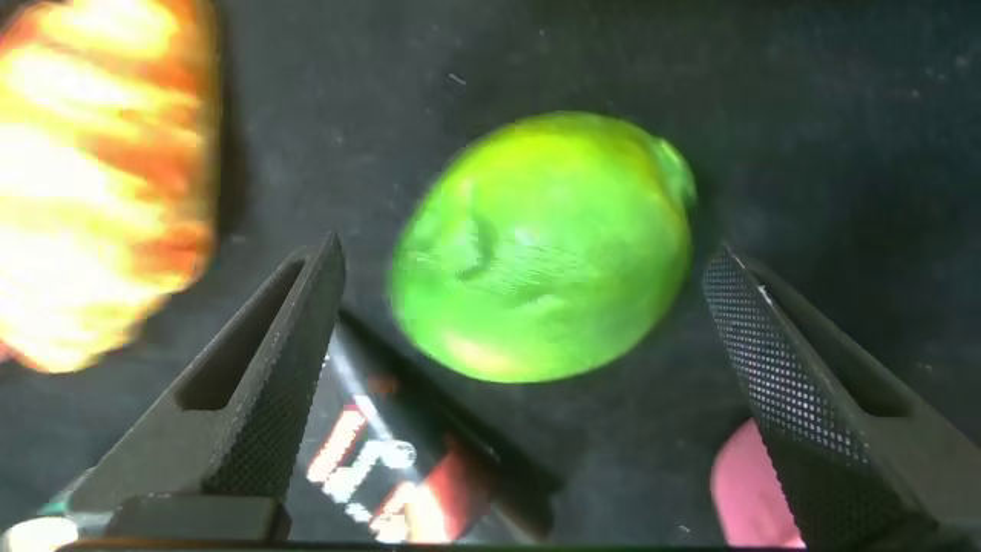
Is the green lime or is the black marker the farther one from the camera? black marker
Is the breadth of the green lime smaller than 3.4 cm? No
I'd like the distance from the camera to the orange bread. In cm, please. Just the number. 13.5
